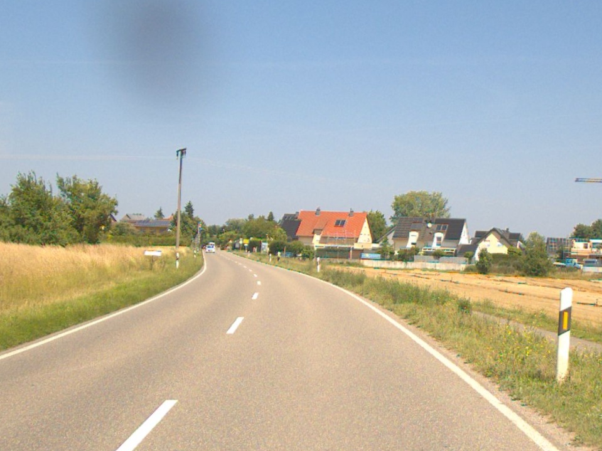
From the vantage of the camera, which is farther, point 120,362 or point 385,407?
point 120,362

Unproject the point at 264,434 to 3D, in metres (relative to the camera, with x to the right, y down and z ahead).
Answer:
(-0.30, 1.65, 8.37)

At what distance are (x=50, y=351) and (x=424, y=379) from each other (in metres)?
6.29

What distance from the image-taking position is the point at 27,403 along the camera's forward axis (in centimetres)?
1026

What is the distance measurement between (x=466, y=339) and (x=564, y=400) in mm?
5968

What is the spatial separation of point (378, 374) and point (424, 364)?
4.14ft

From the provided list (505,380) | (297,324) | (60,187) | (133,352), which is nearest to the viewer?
(505,380)

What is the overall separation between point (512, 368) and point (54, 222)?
59.7 meters

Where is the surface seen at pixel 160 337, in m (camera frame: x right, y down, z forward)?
(-2.42, 1.84, 17.54)

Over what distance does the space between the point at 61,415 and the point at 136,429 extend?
1117 mm

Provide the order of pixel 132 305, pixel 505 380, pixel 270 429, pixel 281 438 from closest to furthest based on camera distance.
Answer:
pixel 281 438 → pixel 270 429 → pixel 505 380 → pixel 132 305

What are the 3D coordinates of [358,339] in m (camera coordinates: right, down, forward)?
(0.97, 1.83, 17.05)

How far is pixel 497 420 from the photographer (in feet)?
29.7

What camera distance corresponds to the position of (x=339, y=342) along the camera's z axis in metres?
16.4

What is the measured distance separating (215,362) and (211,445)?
225 inches

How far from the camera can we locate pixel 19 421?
358 inches

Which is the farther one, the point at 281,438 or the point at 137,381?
the point at 137,381

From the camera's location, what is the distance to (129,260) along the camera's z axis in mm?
62962

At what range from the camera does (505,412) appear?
942cm

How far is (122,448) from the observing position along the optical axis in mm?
7877

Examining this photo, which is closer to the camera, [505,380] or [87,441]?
[87,441]

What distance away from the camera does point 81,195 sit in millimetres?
78254

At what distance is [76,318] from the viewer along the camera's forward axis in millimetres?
20757
